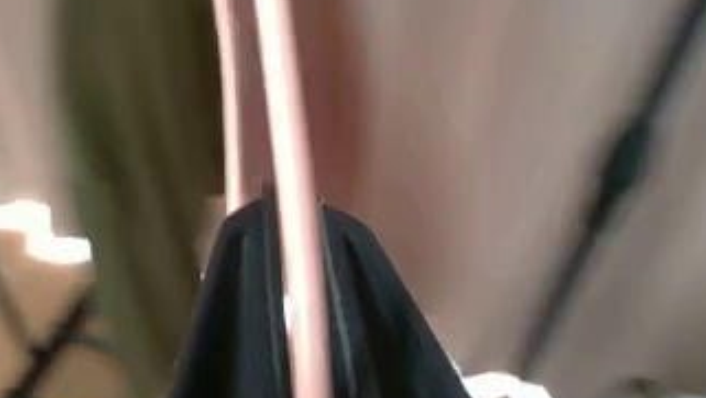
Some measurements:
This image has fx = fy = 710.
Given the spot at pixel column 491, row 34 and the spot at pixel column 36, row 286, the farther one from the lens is the spot at pixel column 36, row 286.
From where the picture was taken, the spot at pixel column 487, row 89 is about 77.1 cm away.
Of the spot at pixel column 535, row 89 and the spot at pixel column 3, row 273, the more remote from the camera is the spot at pixel column 3, row 273.
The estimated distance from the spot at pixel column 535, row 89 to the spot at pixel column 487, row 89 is 4.6 cm.
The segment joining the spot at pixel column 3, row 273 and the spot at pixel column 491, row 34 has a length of 92.2 cm.
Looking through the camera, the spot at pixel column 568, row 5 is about 68.4 cm away.
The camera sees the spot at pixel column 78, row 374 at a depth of 109.6 cm.
